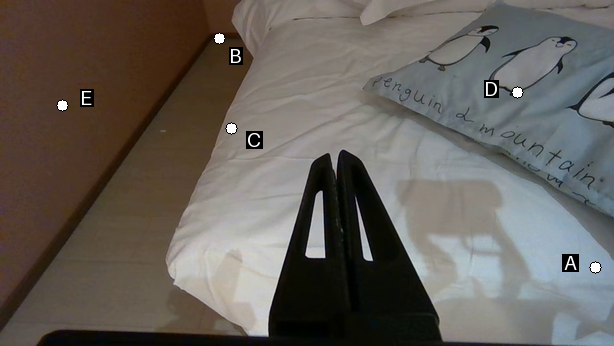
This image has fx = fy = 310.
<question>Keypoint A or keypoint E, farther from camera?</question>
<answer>keypoint E</answer>
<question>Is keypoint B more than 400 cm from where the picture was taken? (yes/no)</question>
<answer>no</answer>
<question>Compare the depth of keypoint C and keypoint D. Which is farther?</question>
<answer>keypoint C</answer>
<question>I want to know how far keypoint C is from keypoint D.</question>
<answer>47.5 cm</answer>
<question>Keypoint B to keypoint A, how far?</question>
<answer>236.6 cm</answer>
